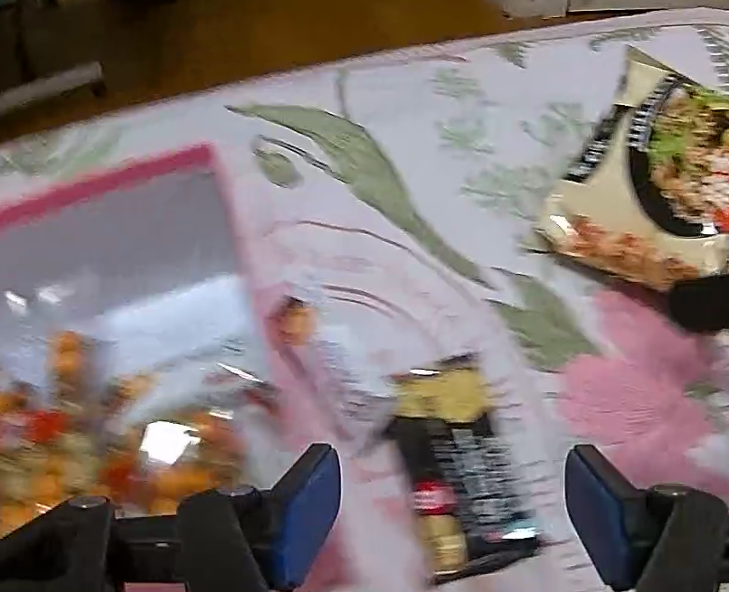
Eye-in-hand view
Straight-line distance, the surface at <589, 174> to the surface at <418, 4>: 1191mm.
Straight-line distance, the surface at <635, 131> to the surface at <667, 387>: 167mm.
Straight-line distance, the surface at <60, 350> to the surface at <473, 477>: 232mm.
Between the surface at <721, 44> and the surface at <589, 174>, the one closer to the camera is the surface at <589, 174>.
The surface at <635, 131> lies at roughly 403mm from the camera.
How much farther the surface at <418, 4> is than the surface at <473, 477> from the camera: 1112mm.
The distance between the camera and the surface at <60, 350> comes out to 347mm.
